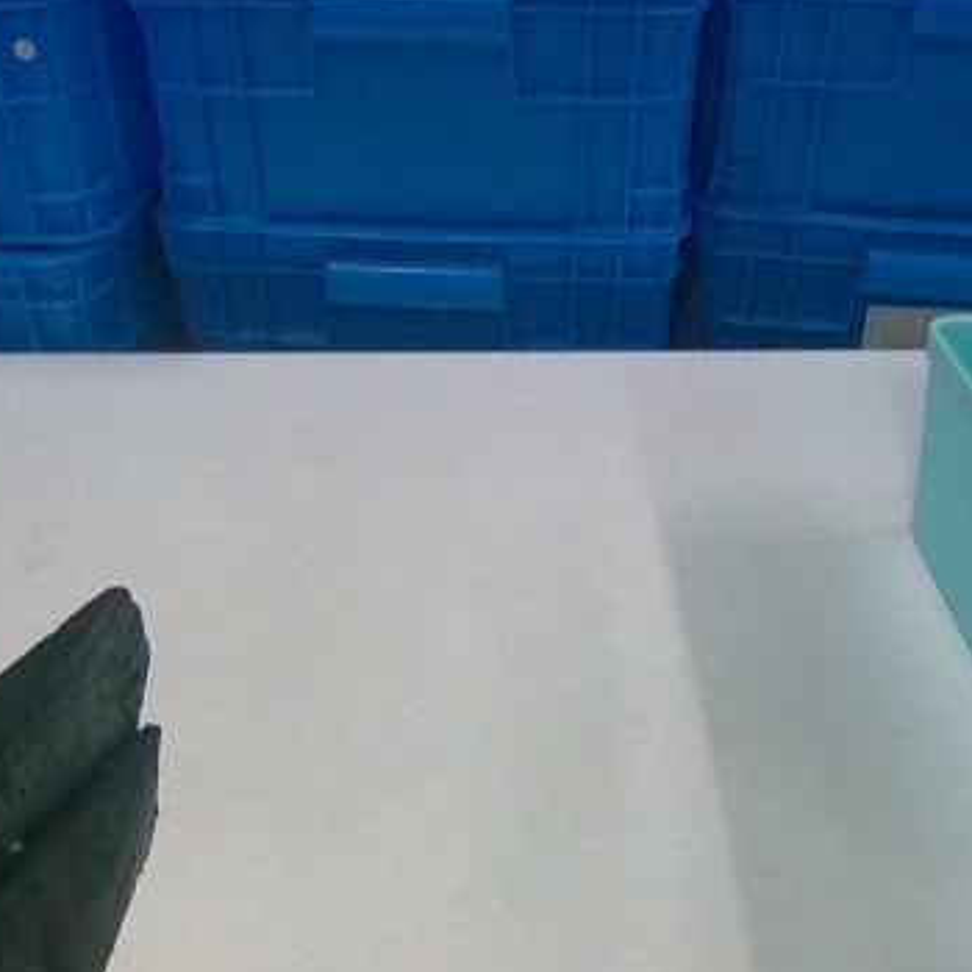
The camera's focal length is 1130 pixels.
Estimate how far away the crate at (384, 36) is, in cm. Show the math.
True span ≈ 29.1 cm
Edges: (146, 31), (696, 43)
Span in pixels = √((696 − 146)² + (43 − 31)²) = 550 px
Distance = focal length × true span ÷ span in pixels = 1130 × 29.1 ÷ 550 = 59.8 cm
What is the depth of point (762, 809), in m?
0.37
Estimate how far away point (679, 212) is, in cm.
64.6
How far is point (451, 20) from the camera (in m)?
0.57
